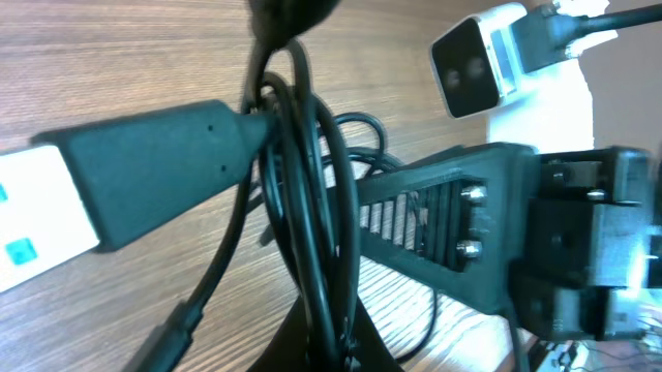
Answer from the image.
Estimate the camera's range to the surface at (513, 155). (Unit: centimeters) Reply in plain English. I'd say 12.7 centimetres.
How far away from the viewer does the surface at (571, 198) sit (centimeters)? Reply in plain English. Depth: 11.8 centimetres.
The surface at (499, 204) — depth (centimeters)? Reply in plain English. About 12.6 centimetres from the camera.
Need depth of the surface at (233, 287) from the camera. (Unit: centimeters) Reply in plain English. That's 25.9 centimetres.
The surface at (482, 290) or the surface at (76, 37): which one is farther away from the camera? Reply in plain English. The more distant is the surface at (76, 37).
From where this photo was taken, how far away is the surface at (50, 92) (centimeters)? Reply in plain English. About 21.8 centimetres from the camera.
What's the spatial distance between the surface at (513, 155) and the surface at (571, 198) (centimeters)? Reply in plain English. roughly 2.4 centimetres
